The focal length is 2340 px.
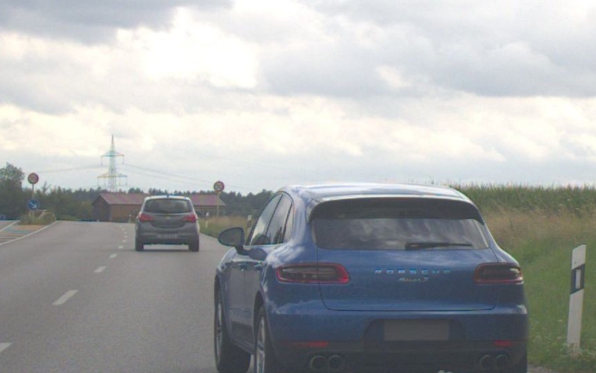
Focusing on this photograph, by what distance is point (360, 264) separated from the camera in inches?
615

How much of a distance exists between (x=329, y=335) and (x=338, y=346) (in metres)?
0.13

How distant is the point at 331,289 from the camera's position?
15.6 m

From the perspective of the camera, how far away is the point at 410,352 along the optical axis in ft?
51.0

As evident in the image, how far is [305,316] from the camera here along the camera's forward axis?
15.8m

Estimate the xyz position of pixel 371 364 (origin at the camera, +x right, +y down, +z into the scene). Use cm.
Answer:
(49, 118, 1561)

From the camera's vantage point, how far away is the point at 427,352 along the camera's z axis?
1555 cm

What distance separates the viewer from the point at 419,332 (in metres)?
15.4

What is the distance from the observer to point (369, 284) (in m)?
15.6

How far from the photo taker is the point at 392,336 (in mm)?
15439

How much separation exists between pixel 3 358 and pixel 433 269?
20.5 ft

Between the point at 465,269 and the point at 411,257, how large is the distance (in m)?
0.37

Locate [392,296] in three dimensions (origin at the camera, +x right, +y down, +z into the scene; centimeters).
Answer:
(62, 73, 1552)

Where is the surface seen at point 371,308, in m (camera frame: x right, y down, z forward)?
(0.49, 0.80, 15.50)

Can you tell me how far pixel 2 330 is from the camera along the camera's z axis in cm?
2485
